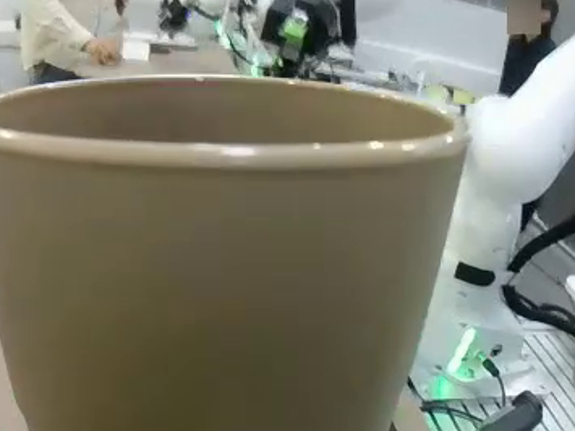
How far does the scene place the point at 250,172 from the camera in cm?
5.7

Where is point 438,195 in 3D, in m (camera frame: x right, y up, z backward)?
(0.019, 0.003, -0.071)

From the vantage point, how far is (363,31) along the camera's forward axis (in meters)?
2.260

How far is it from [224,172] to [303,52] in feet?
2.225

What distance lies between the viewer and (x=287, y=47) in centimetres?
70.5

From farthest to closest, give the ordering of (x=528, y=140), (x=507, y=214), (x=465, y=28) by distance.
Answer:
(x=465, y=28) → (x=507, y=214) → (x=528, y=140)

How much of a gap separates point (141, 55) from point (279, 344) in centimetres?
220.1

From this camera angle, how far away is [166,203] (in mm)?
57

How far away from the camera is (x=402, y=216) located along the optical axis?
0.066 m

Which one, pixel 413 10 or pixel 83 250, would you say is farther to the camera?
pixel 413 10

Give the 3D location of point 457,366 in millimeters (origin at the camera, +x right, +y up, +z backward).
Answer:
(245, -209, -791)

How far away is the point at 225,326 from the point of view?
6.3 cm

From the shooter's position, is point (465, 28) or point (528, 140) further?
point (465, 28)

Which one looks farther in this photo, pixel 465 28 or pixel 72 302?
pixel 465 28

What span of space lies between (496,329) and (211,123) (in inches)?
31.24

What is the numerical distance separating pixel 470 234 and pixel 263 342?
29.11 inches

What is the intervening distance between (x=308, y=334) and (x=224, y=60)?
2.408 metres

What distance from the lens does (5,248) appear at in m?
0.065

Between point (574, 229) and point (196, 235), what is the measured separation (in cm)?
73.9

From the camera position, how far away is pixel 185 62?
85.95 inches

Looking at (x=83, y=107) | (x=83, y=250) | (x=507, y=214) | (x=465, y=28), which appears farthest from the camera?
(x=465, y=28)

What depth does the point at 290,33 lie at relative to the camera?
2.174 ft

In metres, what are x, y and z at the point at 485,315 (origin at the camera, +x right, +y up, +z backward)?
(0.289, -0.138, -0.812)
